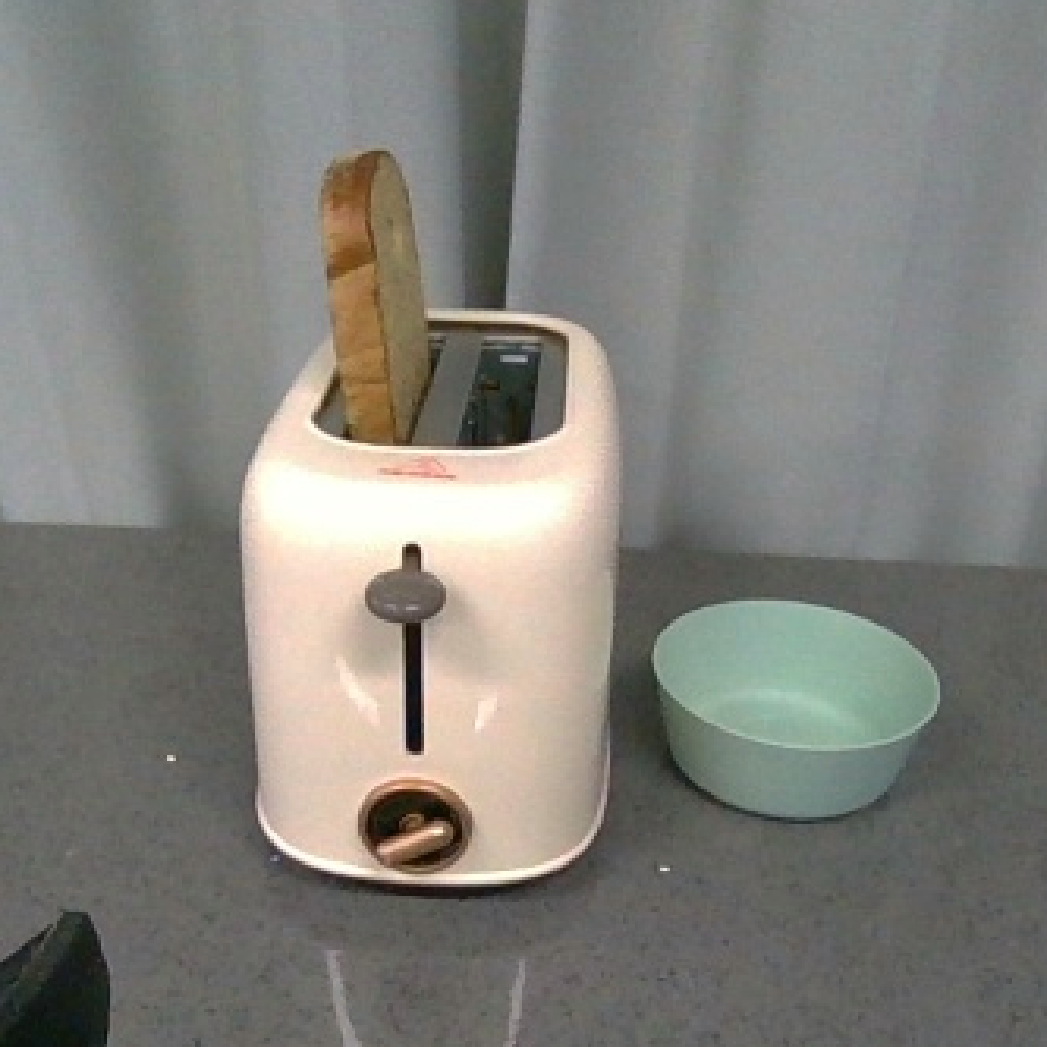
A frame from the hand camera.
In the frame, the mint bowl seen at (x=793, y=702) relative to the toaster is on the right.
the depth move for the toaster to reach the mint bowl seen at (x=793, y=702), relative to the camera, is farther
